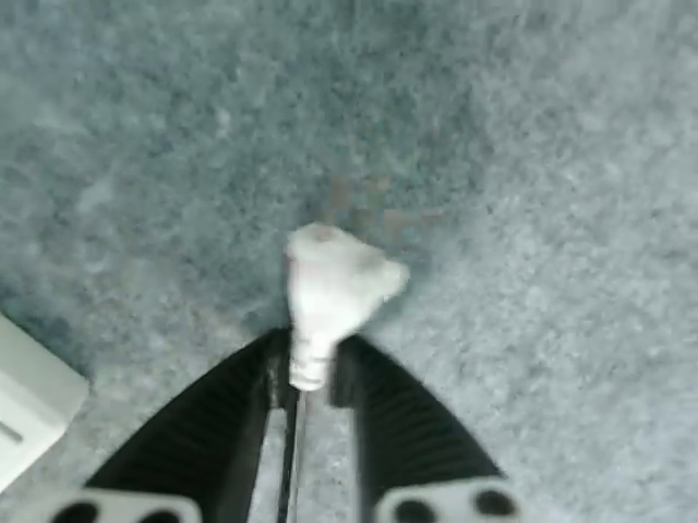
**Which is nearer in depth, the spot at [141, 390] or the spot at [55, 100]?
[A] the spot at [55, 100]
[B] the spot at [141, 390]**
[A]

**How far does the camera sit from the white block at [27, 410]?
[A] 7 cm
[B] 22 cm
[C] 39 cm
[D] 12 cm**
[D]

**Compare the spot at [71, 41] with the spot at [527, 391]: which one is closer to the camera?
[A] the spot at [71, 41]
[B] the spot at [527, 391]**
[A]

**what depth is the spot at [577, 274] at
[A] 14 cm
[B] 20 cm**
[A]

**Given 33 cm, is the spot at [203, 365] nearer the camera than that?
[A] No
[B] Yes**
[B]

**distance camera the spot at [650, 416]
[A] 16 cm
[B] 4 cm
[C] 8 cm**
[A]

